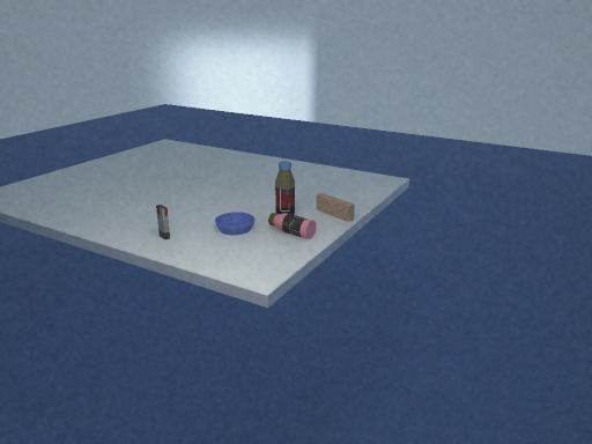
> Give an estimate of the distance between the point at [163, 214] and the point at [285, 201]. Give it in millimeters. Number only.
284
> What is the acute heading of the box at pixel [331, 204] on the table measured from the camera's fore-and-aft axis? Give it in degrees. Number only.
43
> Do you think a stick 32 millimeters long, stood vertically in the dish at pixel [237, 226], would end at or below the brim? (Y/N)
N
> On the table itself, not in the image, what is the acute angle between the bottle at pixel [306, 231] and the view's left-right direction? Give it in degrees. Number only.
35
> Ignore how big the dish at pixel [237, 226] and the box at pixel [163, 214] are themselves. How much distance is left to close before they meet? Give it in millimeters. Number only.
106
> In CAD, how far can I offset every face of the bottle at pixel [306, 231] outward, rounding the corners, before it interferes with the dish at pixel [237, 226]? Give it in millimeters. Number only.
32
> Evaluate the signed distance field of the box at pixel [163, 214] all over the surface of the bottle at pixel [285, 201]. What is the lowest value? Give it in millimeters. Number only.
260
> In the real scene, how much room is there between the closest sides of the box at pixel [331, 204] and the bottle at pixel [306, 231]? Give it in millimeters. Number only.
115
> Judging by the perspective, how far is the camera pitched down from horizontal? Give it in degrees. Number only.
23
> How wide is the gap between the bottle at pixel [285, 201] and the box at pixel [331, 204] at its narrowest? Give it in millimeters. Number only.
80
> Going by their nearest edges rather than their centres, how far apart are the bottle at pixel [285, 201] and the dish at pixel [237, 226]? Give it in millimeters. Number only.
61
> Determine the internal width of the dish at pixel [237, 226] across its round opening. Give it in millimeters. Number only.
88
